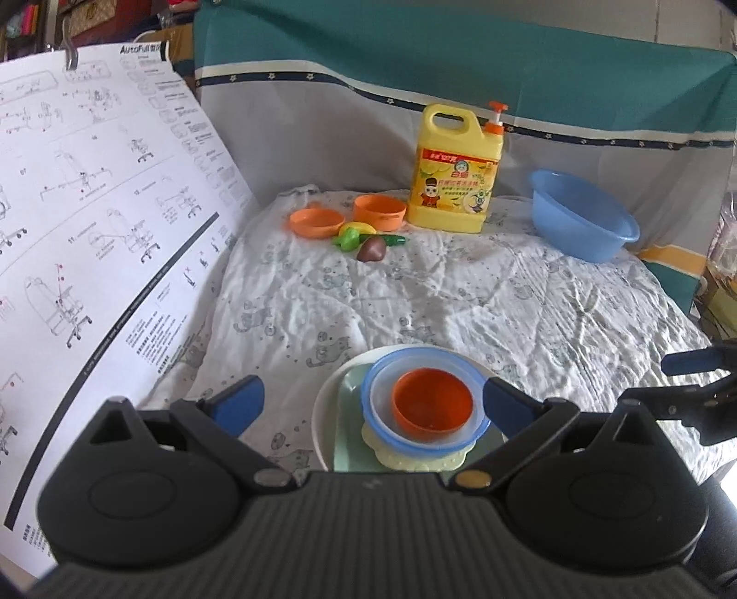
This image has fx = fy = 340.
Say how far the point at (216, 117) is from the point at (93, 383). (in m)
Around 0.632 m.

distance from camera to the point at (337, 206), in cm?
Around 63.7 cm.

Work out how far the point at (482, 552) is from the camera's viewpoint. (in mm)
Around 40 mm.

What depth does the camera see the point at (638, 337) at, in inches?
Around 16.2 in.

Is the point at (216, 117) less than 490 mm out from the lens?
No.

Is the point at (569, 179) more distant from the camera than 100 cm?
No.

